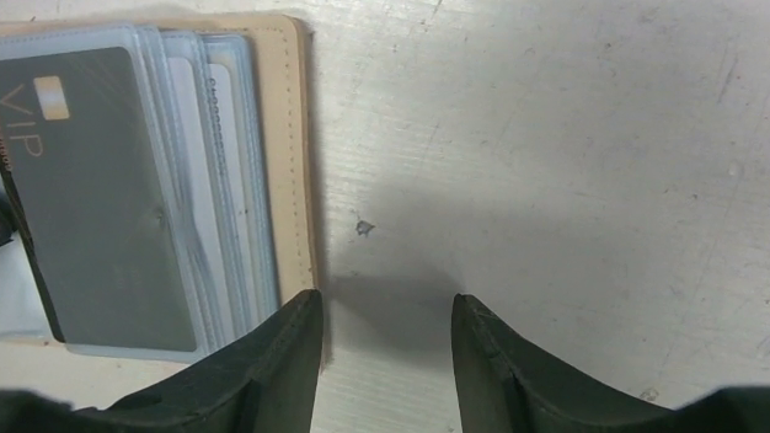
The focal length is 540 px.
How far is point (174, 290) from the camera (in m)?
0.155
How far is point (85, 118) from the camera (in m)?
0.144
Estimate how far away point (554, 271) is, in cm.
14.5
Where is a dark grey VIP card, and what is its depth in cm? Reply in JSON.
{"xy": [64, 103], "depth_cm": 14.3}
